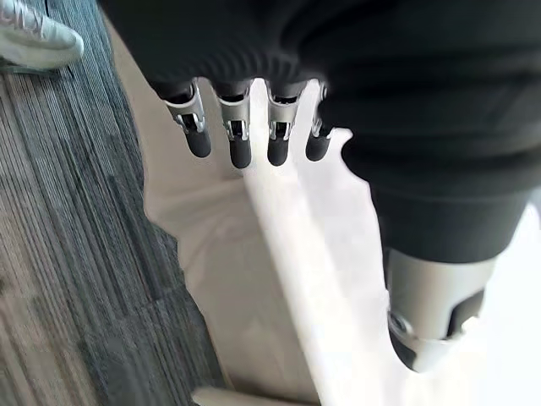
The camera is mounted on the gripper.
<question>Would point (83, 249) be more than 1000 mm from the camera in this shot? Answer yes or no.</question>
<answer>no</answer>
<question>Camera distance of point (312, 282) (mm)? Roughly is fine.</question>
<answer>251</answer>
<question>I'd like the distance from the camera to point (51, 28). (Unit: mm) Roughly is fine.</question>
<answer>510</answer>
<question>how far away is point (309, 73) from the camera in this shot
(Unit: mm) Roughly is fine.</question>
<answer>62</answer>
<question>Which one's further back, point (294, 277) or point (352, 131)?</question>
<answer>point (294, 277)</answer>
<question>How far off is point (392, 362) from whoever took this picture (mm)? Roughly is fine.</question>
<answer>285</answer>
